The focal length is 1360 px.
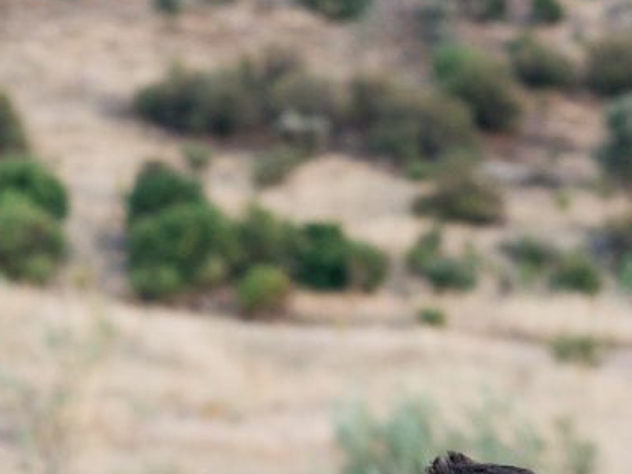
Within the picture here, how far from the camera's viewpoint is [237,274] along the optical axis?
24.4 meters

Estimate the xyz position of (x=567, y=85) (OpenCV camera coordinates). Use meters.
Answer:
(6.98, -4.20, 37.69)

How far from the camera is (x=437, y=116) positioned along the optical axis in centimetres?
3352

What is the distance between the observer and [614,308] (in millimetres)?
23351

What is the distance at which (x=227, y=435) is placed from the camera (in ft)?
52.5

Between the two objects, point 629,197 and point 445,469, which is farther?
point 629,197

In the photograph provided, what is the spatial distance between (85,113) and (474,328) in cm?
1529

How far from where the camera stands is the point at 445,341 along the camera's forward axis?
19.9 metres

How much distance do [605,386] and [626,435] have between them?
302cm

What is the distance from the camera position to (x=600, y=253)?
28.0 metres

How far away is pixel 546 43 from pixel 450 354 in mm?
22074

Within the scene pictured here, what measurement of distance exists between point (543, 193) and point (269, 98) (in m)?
7.73

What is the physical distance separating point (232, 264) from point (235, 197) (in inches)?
197

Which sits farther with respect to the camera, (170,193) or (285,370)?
(170,193)

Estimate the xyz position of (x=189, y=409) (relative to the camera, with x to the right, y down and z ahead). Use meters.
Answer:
(-1.61, 2.20, 17.35)

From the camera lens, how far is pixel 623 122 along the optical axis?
3185 cm

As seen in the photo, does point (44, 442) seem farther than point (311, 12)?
No

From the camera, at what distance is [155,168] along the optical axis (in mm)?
28652

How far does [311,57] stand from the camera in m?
38.2

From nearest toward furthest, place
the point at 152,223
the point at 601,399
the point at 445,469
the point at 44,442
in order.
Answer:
the point at 445,469
the point at 44,442
the point at 601,399
the point at 152,223

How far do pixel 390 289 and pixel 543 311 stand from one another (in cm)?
322

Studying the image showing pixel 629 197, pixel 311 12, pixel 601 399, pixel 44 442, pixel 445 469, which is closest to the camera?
pixel 445 469

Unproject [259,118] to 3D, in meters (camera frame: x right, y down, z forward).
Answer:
(-1.44, -3.05, 34.83)
